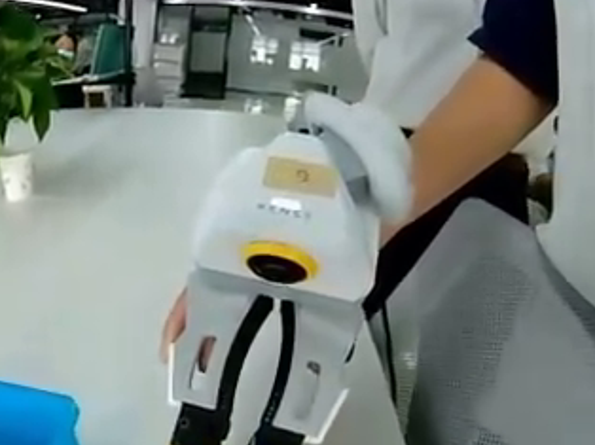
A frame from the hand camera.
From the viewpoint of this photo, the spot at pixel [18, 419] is 0.178 metres away.
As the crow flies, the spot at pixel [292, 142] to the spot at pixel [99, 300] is 0.294 metres.
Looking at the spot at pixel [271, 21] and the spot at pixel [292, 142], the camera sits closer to the spot at pixel [292, 142].
